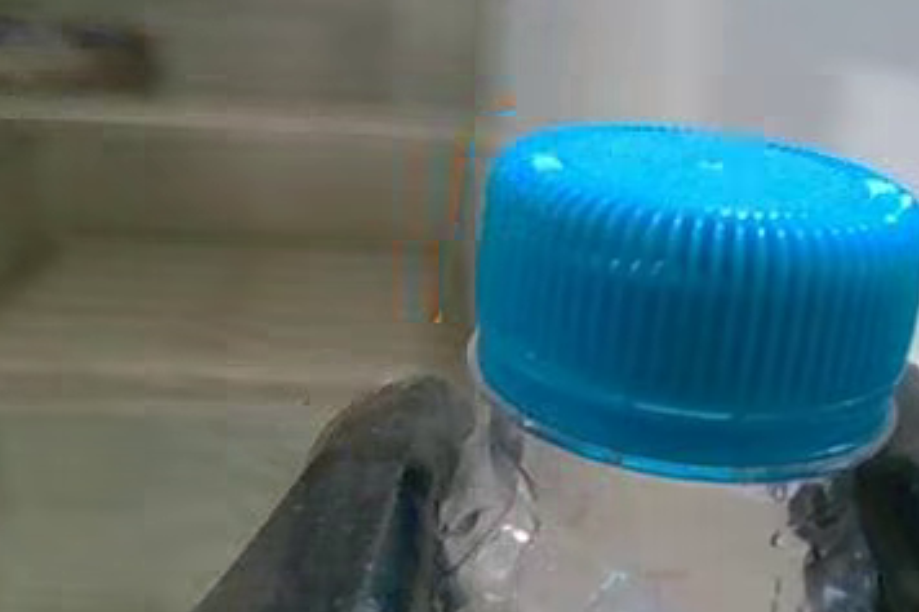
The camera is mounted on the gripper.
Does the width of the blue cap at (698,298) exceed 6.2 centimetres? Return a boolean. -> False
